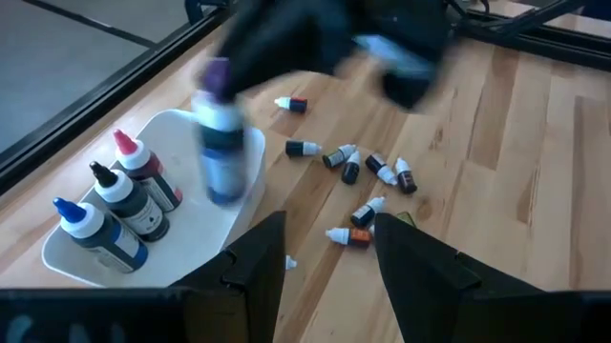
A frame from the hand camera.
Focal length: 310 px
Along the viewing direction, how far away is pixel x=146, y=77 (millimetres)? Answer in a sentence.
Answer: Relative to the camera, pixel x=146, y=77 sits at a depth of 515 mm.
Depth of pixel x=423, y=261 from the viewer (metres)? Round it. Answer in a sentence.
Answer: The distance between the lens and pixel x=423, y=261 is 0.07 m.
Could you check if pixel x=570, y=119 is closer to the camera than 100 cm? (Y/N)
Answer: Y.
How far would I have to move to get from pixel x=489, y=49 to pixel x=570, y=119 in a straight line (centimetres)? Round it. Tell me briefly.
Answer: Straight-line distance, pixel x=489, y=49 to pixel x=570, y=119: 20 cm.
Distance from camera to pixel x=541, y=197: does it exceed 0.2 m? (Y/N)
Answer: Y.
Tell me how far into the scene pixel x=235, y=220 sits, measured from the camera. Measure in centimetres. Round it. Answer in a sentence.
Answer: The camera sees pixel x=235, y=220 at a depth of 30 cm.
